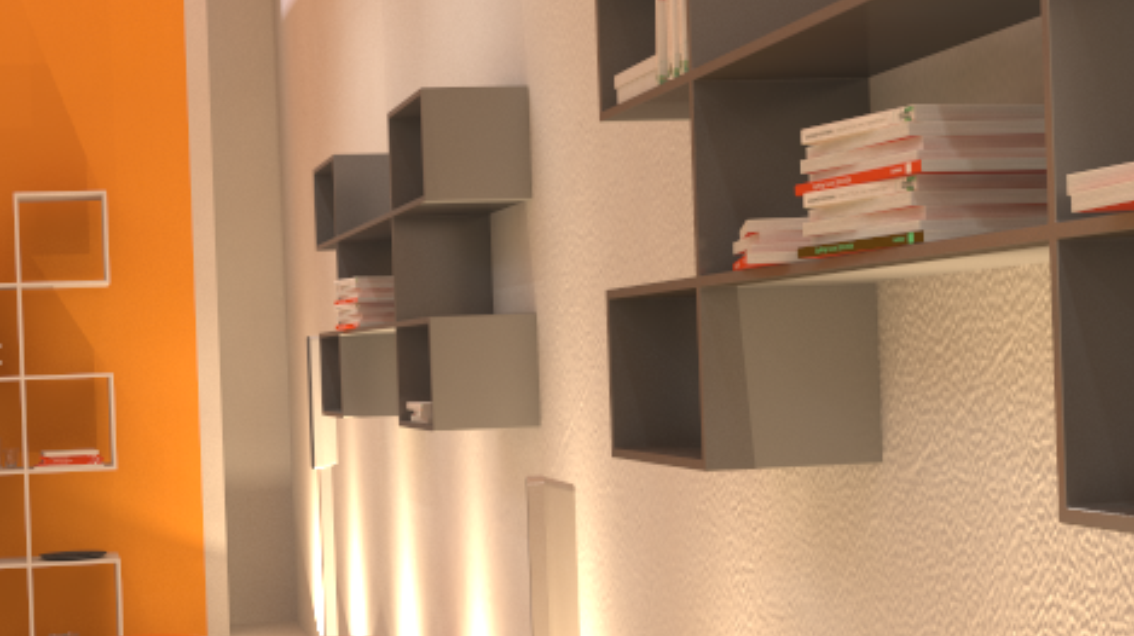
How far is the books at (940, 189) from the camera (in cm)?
233.5
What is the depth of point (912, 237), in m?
2.324
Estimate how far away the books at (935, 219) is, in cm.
234.3
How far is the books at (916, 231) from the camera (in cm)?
233.4
